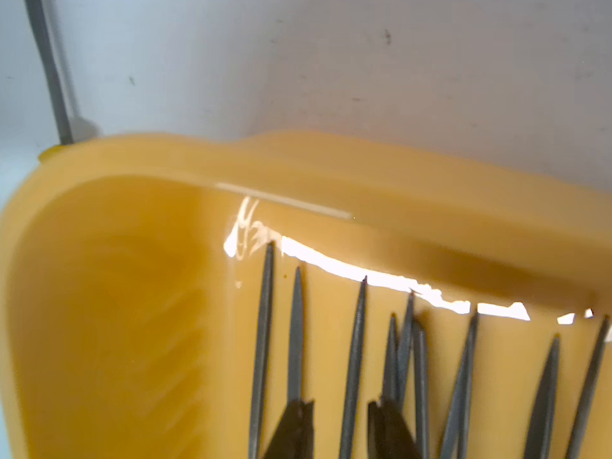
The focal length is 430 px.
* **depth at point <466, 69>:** 102 millimetres
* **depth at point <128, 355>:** 132 millimetres
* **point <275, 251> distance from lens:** 141 millimetres
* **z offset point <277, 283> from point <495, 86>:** 45 millimetres
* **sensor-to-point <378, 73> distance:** 110 millimetres
